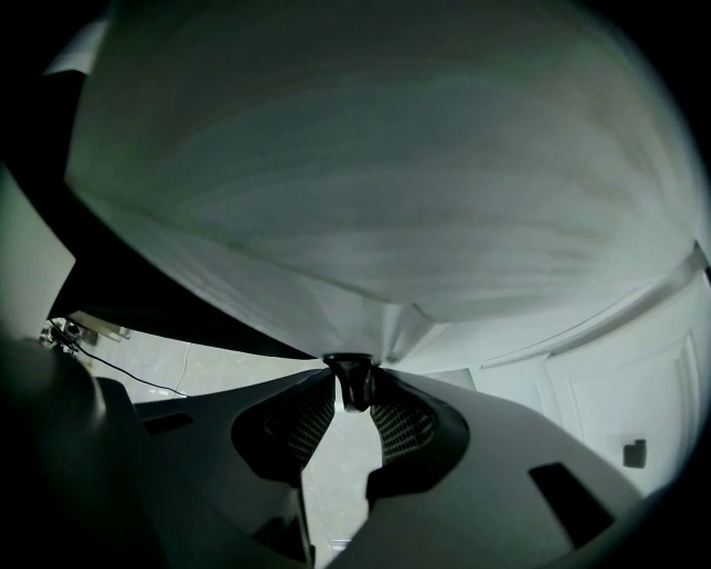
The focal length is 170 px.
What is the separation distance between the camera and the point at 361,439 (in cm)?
47.8

